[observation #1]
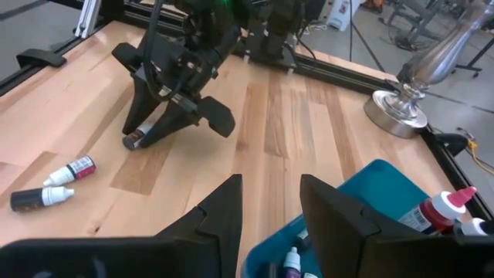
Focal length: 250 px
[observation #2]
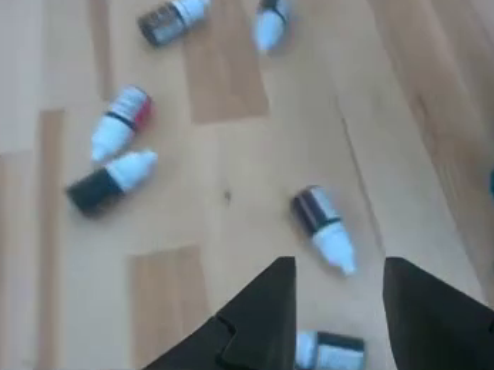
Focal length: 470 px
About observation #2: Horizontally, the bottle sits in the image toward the left.
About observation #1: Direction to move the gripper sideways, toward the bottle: right.
